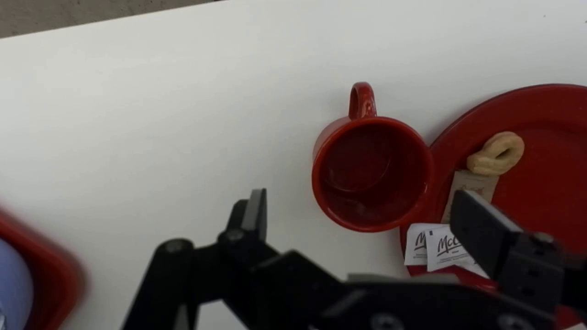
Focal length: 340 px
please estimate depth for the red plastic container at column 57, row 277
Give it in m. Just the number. 0.357
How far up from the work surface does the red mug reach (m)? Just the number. 0.091
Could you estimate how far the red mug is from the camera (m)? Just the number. 0.325
